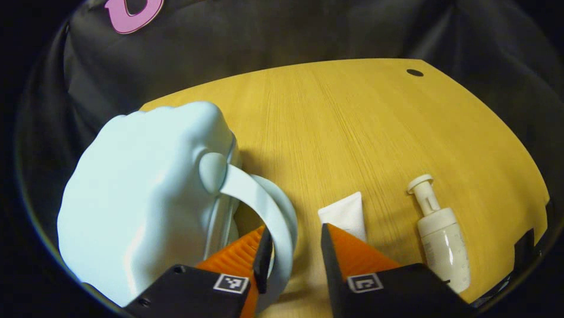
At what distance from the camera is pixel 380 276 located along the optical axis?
2.41 inches

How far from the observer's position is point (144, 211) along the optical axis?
0.096m

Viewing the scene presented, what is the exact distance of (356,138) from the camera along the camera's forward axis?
0.900 ft

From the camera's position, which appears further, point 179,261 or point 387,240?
point 387,240

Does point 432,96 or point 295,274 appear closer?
point 295,274

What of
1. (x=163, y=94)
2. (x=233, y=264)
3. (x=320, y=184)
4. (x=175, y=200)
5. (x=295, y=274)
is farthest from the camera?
(x=163, y=94)

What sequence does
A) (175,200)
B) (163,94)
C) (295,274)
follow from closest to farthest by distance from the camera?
(175,200) < (295,274) < (163,94)

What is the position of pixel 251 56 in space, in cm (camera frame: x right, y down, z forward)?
(-9.6, -33.2, 46.9)

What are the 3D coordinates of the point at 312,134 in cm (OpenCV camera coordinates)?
(4.9, -4.5, 29.9)

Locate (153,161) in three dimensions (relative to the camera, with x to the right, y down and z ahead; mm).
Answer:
(-94, 4, 116)

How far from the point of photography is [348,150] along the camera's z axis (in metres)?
0.262

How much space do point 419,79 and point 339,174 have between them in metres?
0.408

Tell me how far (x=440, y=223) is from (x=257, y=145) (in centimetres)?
28.2

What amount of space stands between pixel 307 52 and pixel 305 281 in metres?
0.582

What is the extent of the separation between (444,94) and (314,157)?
38.9 centimetres

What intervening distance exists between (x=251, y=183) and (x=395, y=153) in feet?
0.700

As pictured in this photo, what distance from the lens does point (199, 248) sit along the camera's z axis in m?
0.118

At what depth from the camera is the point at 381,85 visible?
367mm

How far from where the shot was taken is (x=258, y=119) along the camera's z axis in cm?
35.6

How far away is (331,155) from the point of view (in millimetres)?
263

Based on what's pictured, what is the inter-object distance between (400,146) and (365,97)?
0.159 m

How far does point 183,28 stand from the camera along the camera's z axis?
35.7cm

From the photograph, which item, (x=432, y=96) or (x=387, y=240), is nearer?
(x=387, y=240)
